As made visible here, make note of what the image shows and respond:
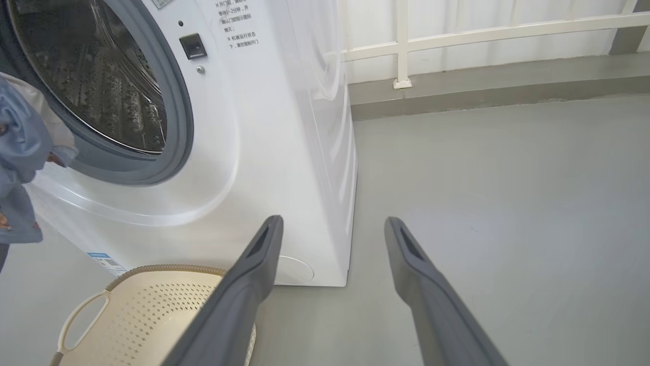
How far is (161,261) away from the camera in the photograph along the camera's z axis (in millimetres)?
514

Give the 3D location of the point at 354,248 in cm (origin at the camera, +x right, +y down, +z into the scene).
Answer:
(6.6, 14.4, 56.6)

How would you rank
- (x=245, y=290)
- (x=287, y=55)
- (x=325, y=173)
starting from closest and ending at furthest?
(x=245, y=290) → (x=287, y=55) → (x=325, y=173)

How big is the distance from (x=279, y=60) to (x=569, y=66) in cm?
117.2

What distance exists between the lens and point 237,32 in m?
0.22

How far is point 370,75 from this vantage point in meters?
1.05

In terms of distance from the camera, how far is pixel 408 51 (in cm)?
91.4

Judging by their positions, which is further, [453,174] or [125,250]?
[453,174]

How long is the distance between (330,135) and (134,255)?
1.536ft

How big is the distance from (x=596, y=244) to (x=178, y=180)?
740 mm

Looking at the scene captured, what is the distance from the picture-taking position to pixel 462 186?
64.0 centimetres

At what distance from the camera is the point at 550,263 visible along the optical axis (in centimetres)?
44.9

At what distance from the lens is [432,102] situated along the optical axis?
924 millimetres

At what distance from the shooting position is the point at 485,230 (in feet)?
1.74

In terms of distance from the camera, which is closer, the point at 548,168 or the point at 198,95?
the point at 198,95

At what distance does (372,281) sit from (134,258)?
0.49m

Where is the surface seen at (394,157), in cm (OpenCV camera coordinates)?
(21.7, -7.9, 79.3)

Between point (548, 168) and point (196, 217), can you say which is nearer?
point (196, 217)

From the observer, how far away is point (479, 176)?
2.143 ft

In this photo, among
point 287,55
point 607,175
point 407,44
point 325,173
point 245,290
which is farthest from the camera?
point 407,44

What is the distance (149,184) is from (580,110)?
3.829 ft

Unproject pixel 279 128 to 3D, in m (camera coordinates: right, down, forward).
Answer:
(-0.048, -0.058, 0.276)

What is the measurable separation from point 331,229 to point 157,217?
0.30 m
